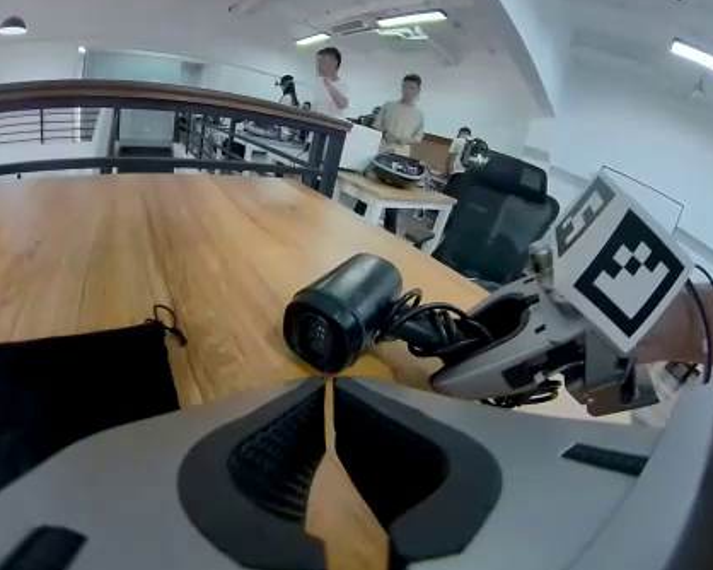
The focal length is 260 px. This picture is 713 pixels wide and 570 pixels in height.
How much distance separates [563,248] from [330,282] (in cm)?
17.0

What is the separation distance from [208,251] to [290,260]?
0.116m

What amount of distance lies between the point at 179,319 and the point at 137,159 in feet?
2.231

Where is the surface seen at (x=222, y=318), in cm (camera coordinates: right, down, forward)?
(-12.9, 3.5, 23.1)

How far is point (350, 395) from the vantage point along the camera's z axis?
0.099 metres

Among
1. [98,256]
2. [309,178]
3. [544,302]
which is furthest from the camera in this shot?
[309,178]

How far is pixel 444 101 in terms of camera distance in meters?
3.605

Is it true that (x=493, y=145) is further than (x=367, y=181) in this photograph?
Yes

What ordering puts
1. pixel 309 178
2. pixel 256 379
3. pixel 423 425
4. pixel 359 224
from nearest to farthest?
pixel 423 425 → pixel 256 379 → pixel 359 224 → pixel 309 178

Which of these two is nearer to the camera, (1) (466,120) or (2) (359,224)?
(2) (359,224)

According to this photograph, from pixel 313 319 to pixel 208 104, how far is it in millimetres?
773

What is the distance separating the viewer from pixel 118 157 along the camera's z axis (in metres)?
0.494

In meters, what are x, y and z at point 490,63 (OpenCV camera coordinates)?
(2.216, -3.332, 2.973)

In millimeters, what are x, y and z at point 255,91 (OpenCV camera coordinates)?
(-2173, -4255, 4439)

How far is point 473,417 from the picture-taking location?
0.071m

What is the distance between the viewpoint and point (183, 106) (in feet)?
1.737

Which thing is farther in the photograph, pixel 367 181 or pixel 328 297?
pixel 367 181

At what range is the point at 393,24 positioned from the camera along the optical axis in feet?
8.470

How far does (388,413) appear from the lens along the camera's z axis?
7.9cm

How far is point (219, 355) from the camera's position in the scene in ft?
0.648

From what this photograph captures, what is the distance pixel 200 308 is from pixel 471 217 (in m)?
1.332

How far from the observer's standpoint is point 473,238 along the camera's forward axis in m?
1.270

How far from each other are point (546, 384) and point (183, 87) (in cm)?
94.0
